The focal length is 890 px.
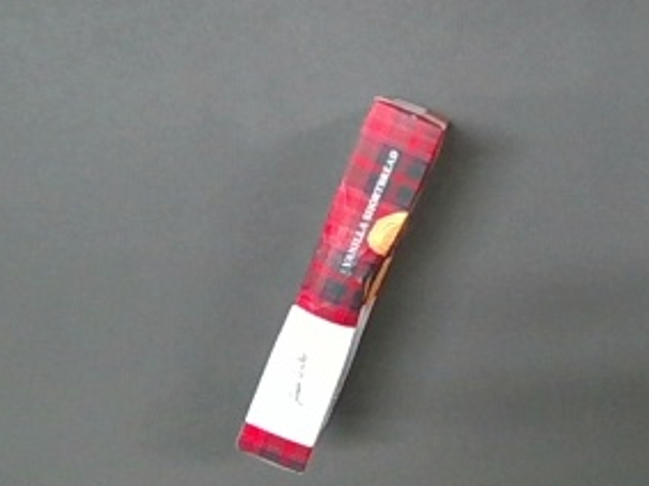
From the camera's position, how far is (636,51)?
0.51 meters

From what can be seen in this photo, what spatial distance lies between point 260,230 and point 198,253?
42 millimetres

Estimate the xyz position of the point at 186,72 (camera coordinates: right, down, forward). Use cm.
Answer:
(-8.3, -10.5, 55.6)

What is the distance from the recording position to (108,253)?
1.908 feet

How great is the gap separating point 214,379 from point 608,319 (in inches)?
10.01

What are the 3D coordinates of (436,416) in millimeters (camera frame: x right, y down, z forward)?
(73, 111, 568)

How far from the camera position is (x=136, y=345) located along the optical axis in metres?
0.59

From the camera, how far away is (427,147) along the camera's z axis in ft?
1.53

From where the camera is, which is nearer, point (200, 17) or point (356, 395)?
point (200, 17)

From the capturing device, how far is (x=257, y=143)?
0.56 m

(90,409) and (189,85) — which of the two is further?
(90,409)

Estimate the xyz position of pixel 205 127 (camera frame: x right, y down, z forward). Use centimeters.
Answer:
(-7.3, -7.2, 56.0)

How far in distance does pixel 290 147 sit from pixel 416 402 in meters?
0.18

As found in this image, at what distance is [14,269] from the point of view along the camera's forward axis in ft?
1.94

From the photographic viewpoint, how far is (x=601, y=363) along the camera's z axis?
54.8cm

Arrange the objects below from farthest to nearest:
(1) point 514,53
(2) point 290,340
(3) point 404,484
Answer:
(3) point 404,484 > (1) point 514,53 > (2) point 290,340

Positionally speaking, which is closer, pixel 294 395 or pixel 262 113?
pixel 294 395

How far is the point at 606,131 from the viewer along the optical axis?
0.52 meters

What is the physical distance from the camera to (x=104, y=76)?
0.56m

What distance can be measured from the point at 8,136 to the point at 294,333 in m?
0.23

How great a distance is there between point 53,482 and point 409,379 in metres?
0.26

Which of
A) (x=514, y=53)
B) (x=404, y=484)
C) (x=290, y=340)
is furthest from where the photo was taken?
(x=404, y=484)
